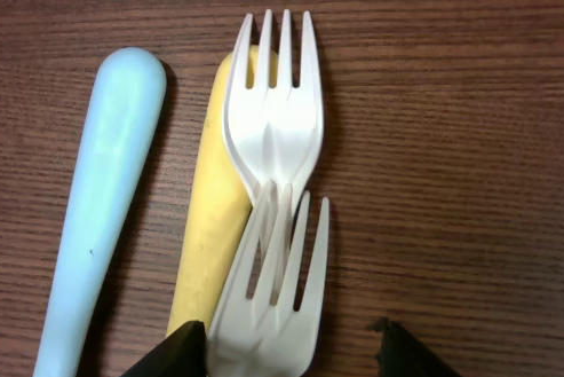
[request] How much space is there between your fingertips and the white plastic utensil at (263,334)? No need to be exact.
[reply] 1 centimetre
